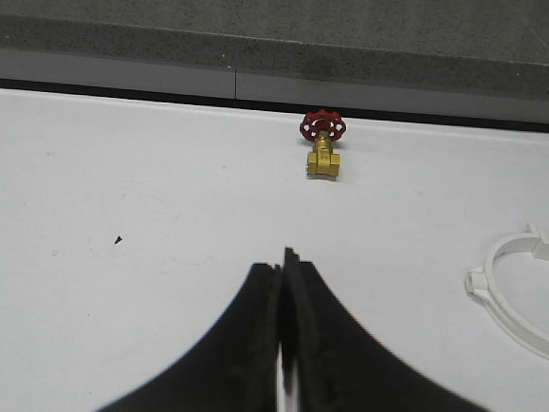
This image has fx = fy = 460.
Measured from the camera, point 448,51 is 21 in away.
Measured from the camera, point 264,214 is 18 in away.
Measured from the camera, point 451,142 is 22 in away.
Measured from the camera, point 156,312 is 15 in away.
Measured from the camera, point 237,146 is 21 in away.
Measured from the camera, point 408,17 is 23 in away.
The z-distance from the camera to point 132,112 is 22 in.
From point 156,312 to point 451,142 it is 16 in.
